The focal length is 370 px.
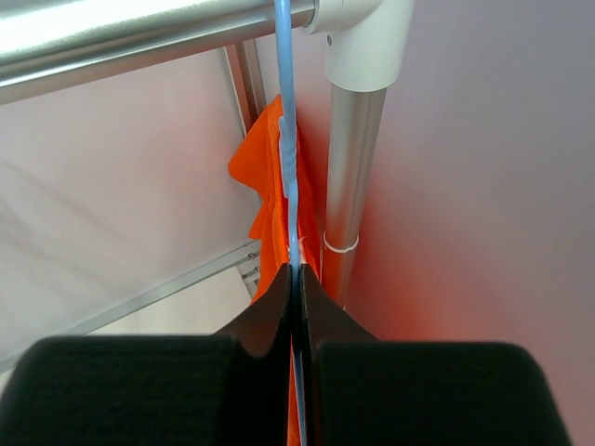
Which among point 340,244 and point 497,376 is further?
point 340,244

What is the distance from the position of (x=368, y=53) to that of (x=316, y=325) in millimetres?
77

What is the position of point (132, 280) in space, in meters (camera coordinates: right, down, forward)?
(-0.269, 0.087, 0.575)

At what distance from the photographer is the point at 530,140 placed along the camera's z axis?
0.424 feet

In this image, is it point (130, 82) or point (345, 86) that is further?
point (130, 82)

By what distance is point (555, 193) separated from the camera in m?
0.130

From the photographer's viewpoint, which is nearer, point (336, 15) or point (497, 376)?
point (497, 376)

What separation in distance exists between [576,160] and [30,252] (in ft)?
1.730

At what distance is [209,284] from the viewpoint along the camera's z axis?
1.984 ft

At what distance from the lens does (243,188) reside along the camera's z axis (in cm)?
53.3

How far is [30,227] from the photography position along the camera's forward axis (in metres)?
0.408

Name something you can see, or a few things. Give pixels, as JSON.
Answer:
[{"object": "orange fabric t-shirt", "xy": [271, 195]}, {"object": "thin pale-blue wire hanger", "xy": [286, 139]}]

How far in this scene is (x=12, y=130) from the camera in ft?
1.052

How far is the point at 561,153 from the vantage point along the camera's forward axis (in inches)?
4.77

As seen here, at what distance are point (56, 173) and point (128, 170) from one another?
7.0cm

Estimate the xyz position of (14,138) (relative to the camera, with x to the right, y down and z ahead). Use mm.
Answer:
(-261, -79, 327)

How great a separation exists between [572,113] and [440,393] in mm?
120

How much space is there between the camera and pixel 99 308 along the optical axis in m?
0.588
